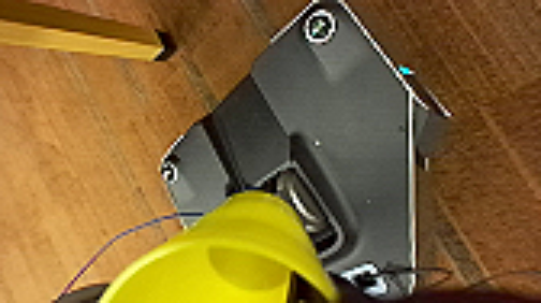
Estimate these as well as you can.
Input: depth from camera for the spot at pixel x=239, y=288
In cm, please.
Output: roughly 14.4 cm
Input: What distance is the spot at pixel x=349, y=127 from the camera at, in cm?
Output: roughly 52.2 cm
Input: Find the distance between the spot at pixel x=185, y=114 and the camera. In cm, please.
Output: roughly 109.6 cm
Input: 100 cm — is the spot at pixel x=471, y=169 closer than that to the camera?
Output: yes
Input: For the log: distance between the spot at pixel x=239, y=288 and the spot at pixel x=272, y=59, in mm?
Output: roughly 515 mm
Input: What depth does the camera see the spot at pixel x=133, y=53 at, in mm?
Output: roughly 944 mm
